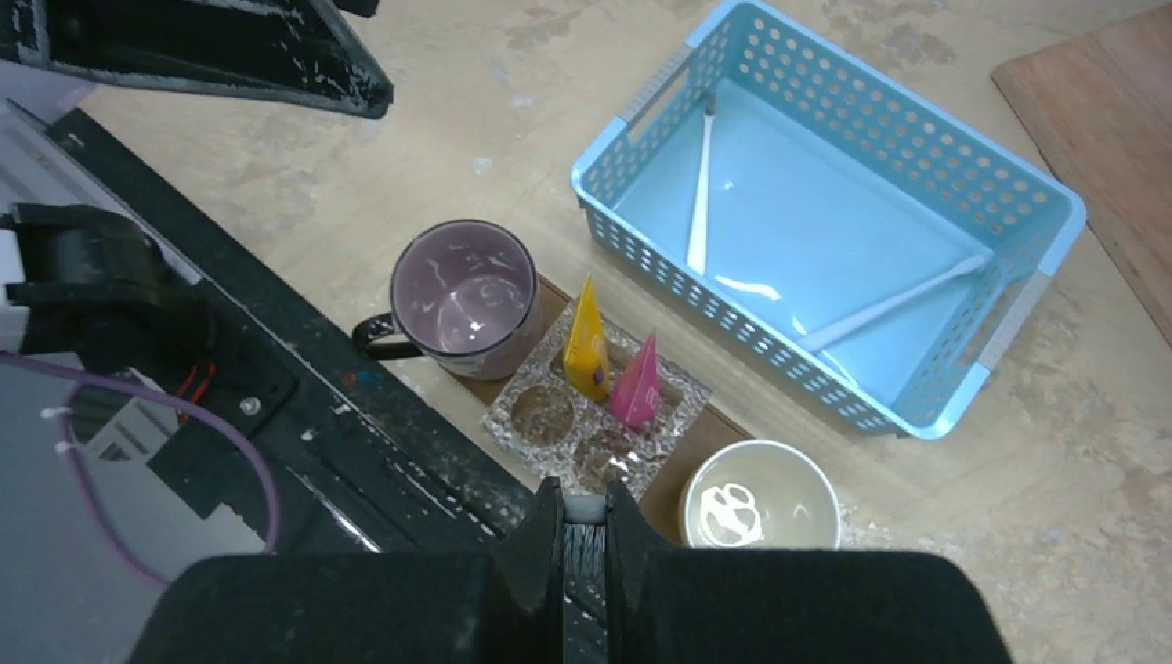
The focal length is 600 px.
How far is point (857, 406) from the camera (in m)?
0.39
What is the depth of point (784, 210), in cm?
49.2
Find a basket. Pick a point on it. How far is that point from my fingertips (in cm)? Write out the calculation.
Where the fingertips would meet: pixel (587, 487), depth ~ 14.6 cm
Basket: pixel (864, 192), depth ~ 49.4 cm
Forward = object depth - fingertip depth = 49.4 - 14.6 = 34.8 cm
Right of the fingertips ~ 22.4 cm
Down from the fingertips ~ -15.7 cm
Straight-line distance = sqrt(forward**2 + right**2 + down**2) = sqrt(34.8**2 + 22.4**2 + (-15.7)**2) = 44.3 cm
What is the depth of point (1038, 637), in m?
0.03
